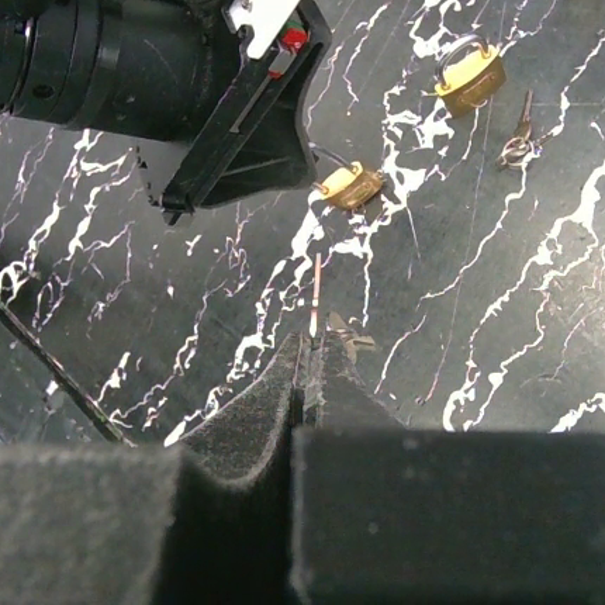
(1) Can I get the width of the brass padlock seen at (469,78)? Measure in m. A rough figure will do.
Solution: 0.04 meters
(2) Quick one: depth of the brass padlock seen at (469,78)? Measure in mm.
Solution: 317 millimeters
